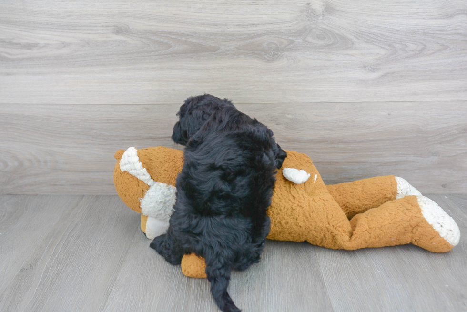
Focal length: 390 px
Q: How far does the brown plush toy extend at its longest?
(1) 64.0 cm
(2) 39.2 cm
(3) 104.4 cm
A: (1)
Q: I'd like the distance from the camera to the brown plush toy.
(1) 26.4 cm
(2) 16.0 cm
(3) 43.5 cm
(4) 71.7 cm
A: (4)
